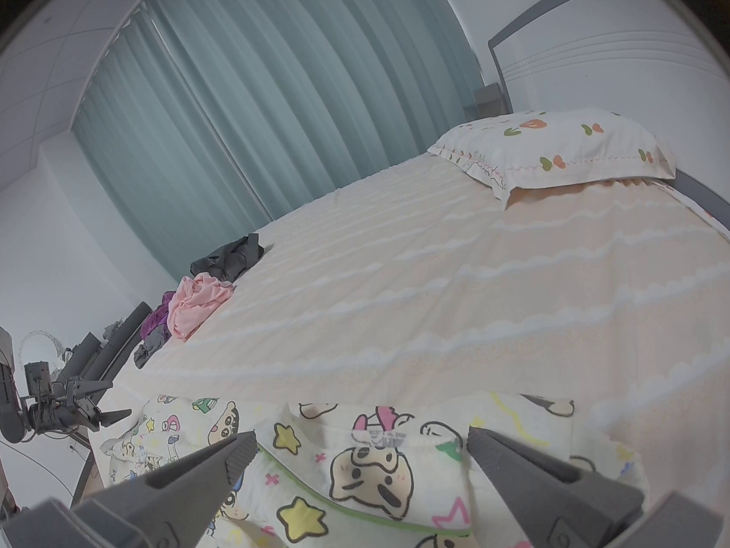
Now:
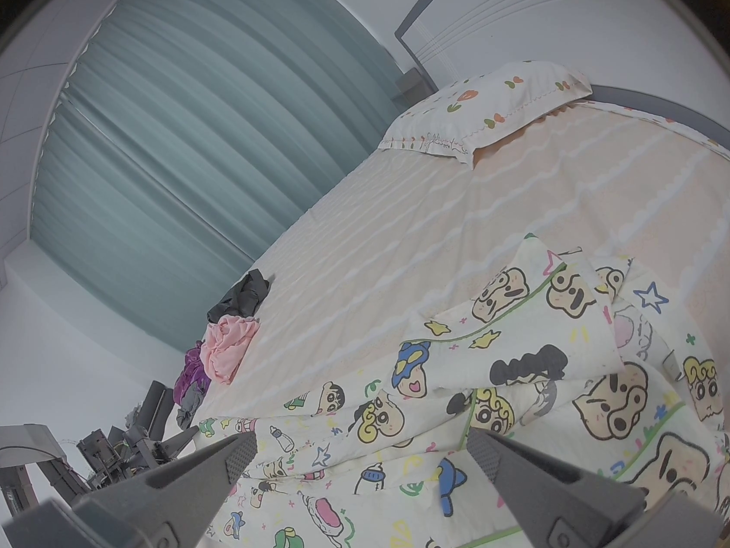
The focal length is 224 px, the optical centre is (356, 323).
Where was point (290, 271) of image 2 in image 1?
[284, 248]
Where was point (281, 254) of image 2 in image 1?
[290, 226]
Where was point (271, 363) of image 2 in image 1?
[216, 342]
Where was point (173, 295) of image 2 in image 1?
[186, 226]
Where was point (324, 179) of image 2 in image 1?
[367, 163]
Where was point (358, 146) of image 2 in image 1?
[412, 142]
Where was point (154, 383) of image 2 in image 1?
[142, 303]
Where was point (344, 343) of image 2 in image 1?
[271, 360]
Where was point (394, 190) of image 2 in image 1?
[414, 201]
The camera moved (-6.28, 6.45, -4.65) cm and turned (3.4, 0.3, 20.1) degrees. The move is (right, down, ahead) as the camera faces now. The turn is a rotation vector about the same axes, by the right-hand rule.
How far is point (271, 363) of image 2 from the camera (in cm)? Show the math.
In image 1: (216, 342)
Lens distortion: too large to triangulate
Estimated depth ≈ 40.7 cm
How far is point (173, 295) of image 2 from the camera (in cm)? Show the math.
In image 1: (186, 226)
Lens distortion: too large to triangulate
Estimated depth ≈ 172.1 cm
